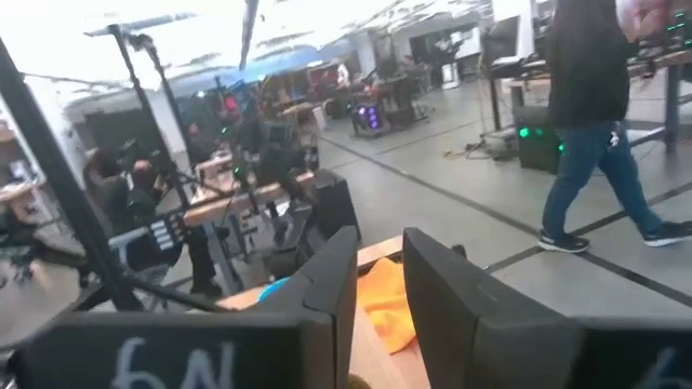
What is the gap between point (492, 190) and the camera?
3162mm

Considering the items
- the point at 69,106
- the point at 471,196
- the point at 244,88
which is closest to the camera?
the point at 471,196

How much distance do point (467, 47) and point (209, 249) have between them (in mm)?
4521

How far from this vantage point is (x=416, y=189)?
3.580 meters

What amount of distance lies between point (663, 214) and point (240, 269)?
2.801 m

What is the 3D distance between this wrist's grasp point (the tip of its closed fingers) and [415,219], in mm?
2981

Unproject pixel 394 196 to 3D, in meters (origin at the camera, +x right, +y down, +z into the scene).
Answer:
(0.498, 0.031, 3.562)

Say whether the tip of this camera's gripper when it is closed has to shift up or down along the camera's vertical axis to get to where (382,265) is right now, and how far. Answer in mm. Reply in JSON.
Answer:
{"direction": "down", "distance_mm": 157}

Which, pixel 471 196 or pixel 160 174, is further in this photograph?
pixel 471 196

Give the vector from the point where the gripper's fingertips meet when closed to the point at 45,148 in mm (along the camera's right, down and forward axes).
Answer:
(-552, -99, 521)

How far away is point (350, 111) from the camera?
17.200 feet

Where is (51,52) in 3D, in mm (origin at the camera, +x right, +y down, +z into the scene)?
(-3087, -1479, 3663)

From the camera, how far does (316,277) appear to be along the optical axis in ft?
0.245

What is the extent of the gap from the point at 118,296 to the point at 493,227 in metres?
2.500

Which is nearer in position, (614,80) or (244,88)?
(614,80)

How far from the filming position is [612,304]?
1793 millimetres

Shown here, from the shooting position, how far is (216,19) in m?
4.334

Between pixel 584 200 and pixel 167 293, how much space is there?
2.974 metres

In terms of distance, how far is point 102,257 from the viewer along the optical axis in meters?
0.710

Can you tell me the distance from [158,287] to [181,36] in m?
4.417

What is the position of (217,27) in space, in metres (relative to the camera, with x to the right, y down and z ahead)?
(-1.584, -2.065, 4.359)

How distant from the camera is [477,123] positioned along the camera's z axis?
4639mm

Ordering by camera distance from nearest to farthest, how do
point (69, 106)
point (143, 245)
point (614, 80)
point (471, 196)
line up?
point (614, 80)
point (143, 245)
point (471, 196)
point (69, 106)

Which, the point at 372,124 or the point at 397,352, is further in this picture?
the point at 372,124

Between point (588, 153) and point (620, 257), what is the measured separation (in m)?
0.741

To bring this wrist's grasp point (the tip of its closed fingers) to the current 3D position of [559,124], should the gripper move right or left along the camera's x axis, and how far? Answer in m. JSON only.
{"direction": "right", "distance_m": 1.130}

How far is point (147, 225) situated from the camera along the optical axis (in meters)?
2.050
